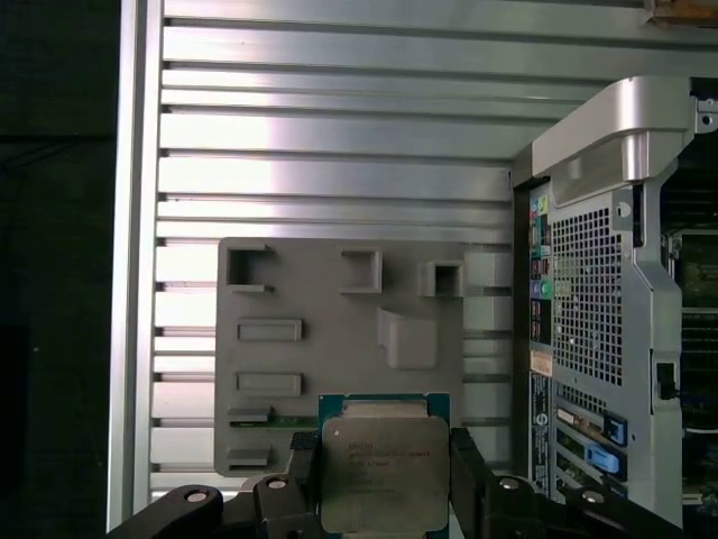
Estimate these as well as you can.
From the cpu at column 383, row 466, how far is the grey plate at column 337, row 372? Roughly 24.8 cm
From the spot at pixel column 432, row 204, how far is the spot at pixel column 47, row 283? Roughly 120.8 cm
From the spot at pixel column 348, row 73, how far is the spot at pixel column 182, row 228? Roughly 20.6 cm
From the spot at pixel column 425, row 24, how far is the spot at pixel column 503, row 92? Roughly 9.6 cm
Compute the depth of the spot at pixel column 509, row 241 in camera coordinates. Roughly 41.1 cm
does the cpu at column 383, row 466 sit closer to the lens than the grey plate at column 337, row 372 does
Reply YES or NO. YES
